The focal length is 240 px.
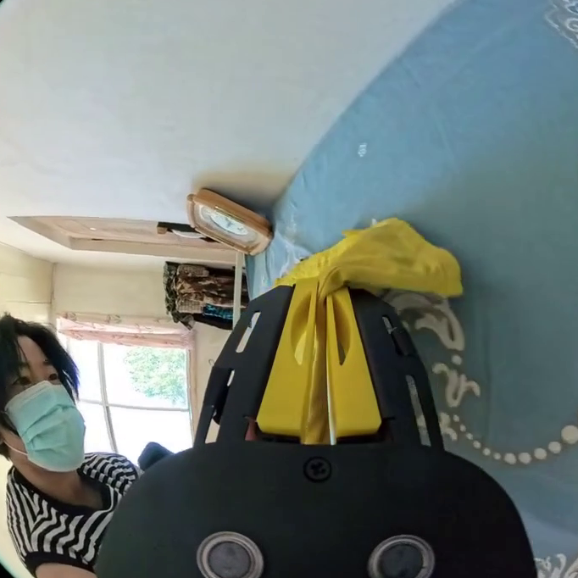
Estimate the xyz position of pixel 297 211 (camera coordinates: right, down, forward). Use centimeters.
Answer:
(2.2, -24.6, 73.0)

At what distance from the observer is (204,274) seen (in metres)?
2.581

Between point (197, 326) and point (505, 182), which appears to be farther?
point (197, 326)

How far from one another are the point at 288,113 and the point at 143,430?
15.258 ft

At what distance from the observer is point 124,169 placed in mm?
710

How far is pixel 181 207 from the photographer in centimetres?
110.6

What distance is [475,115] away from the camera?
0.560 ft

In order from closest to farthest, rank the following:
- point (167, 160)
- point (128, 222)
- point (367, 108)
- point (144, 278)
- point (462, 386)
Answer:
1. point (462, 386)
2. point (367, 108)
3. point (167, 160)
4. point (128, 222)
5. point (144, 278)

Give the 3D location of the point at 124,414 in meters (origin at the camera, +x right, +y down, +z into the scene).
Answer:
(-2.819, 2.065, 3.139)

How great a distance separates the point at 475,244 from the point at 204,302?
2.631m

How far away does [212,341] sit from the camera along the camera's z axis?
11.362 feet

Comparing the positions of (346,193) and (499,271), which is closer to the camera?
(499,271)

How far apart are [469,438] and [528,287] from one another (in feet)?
0.580

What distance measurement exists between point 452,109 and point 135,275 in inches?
151.66

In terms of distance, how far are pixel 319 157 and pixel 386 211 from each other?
1.132 feet

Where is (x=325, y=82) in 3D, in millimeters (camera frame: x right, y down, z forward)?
(60, -426, 376)

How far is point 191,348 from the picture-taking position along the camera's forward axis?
330.5 centimetres

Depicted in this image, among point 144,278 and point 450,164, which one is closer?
point 450,164

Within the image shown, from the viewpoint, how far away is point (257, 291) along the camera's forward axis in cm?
125.1

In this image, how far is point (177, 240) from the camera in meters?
2.045

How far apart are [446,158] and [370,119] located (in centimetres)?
21.9

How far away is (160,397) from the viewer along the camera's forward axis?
10.918 feet

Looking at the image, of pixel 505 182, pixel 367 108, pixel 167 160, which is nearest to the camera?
pixel 505 182
